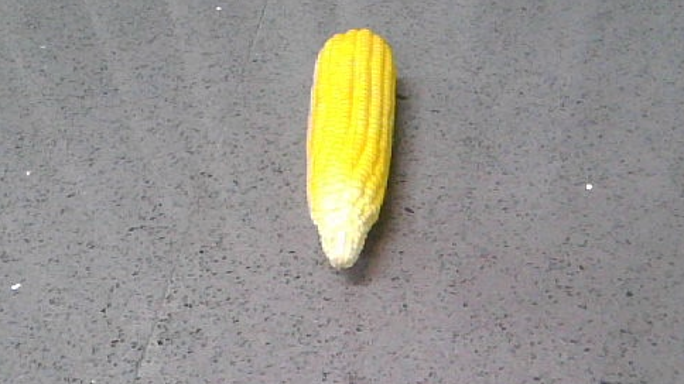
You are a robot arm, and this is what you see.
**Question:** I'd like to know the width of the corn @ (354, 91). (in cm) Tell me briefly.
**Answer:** About 4.6 cm, judging by the image.

